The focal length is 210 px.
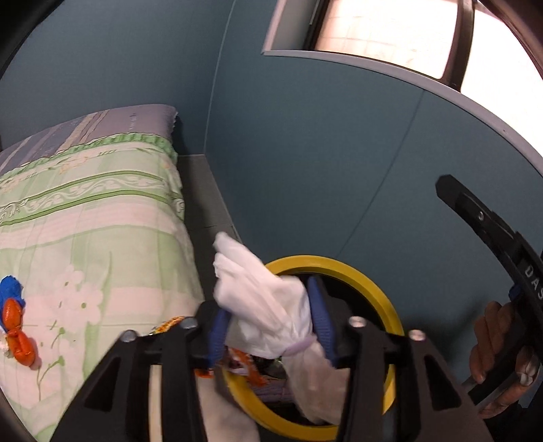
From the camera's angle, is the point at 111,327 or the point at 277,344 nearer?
the point at 277,344

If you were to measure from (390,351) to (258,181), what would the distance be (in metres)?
0.765

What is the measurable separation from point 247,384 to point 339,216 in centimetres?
38.1

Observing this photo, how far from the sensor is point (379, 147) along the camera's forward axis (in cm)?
32.6

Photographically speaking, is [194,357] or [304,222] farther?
[304,222]

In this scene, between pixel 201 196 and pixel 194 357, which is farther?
pixel 201 196

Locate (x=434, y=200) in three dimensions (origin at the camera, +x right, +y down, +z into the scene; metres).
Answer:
(0.254, -0.047, 0.252)

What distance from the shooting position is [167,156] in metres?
0.573

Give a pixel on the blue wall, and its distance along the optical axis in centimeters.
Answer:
[339, 170], 42.7 centimeters

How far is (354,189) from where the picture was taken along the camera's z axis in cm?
40.1

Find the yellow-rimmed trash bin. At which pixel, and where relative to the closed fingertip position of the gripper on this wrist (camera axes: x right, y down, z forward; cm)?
[370,289], offset (16.4, 6.2, 17.9)

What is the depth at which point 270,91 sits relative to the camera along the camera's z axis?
61.7 cm

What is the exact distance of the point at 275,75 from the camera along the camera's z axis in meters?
0.567

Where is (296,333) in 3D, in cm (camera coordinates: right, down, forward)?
(1.3, 5.2, 9.7)

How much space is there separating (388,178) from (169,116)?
4.090ft

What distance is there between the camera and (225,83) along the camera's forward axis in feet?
3.326

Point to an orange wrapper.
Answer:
[170, 323]

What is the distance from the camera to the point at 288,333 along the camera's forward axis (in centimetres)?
9.6

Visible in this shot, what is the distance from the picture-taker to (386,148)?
0.314 metres

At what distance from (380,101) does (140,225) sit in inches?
19.11

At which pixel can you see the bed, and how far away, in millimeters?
[102,221], 282 millimeters
